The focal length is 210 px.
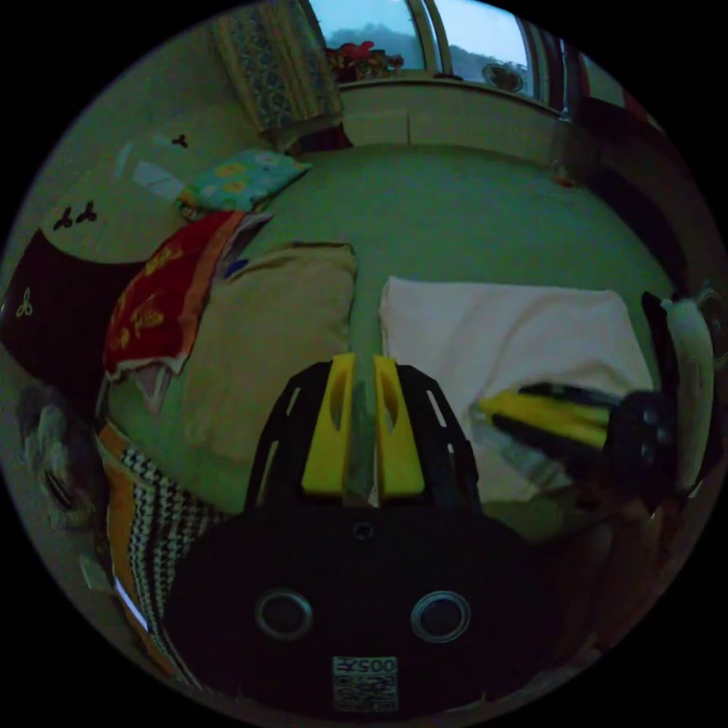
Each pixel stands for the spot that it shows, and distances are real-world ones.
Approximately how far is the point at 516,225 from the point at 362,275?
511 millimetres

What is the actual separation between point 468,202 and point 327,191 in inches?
21.93

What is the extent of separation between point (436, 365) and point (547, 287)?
33.8 cm

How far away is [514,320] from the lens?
335mm

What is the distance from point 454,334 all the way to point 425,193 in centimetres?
59.6

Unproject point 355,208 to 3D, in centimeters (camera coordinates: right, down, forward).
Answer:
(-4.1, -53.1, 57.6)

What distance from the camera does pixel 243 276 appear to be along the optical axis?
405 millimetres

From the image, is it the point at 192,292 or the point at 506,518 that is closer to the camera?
the point at 506,518

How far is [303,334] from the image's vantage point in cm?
35.0

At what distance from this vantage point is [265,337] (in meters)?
0.354

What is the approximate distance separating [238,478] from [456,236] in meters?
0.733

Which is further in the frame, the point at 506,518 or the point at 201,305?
the point at 201,305

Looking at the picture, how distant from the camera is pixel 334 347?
35.1 centimetres

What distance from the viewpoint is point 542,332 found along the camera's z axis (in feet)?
1.038

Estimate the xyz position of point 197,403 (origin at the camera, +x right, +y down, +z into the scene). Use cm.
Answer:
(-33.3, 6.4, 33.4)

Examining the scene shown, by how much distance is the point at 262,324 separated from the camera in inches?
14.26

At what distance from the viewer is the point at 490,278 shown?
1.256ft

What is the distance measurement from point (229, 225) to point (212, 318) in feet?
1.626

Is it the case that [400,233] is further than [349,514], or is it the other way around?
[400,233]

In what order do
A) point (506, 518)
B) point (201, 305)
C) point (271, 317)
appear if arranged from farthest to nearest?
point (201, 305)
point (271, 317)
point (506, 518)

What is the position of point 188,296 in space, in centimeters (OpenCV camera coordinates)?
(-53.5, -22.3, 47.5)

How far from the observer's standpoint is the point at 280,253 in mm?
412

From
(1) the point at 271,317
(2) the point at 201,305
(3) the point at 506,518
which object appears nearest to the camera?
(3) the point at 506,518
